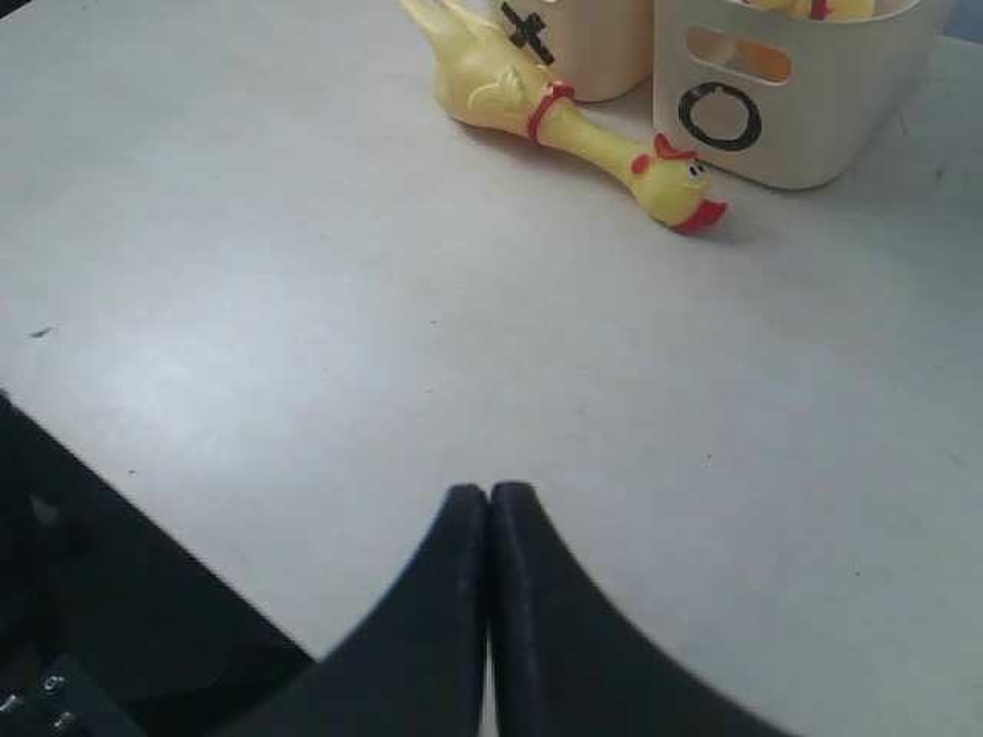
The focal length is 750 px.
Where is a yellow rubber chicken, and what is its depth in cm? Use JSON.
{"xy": [489, 85], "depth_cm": 58.4}
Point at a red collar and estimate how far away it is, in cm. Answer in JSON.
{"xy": [561, 91], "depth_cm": 58.4}
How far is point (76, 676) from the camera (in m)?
0.386
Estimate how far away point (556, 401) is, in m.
0.481
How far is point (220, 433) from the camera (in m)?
0.495
